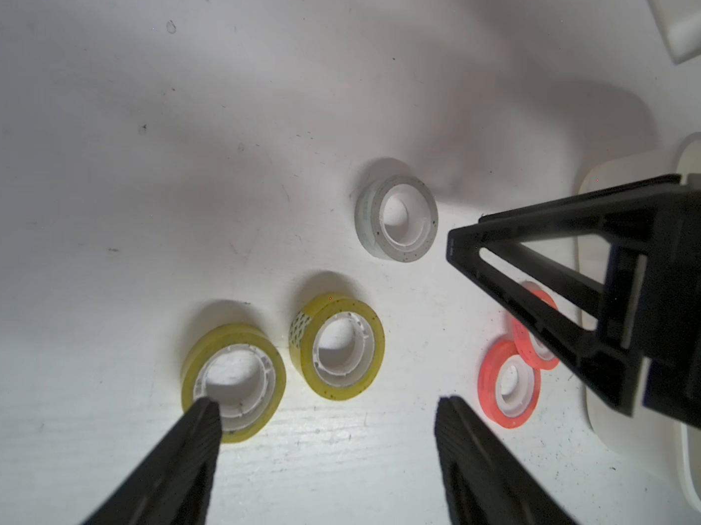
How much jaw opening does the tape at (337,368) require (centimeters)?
Approximately 4.7 centimeters.
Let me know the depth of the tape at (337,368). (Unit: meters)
Its depth is about 0.179 meters.
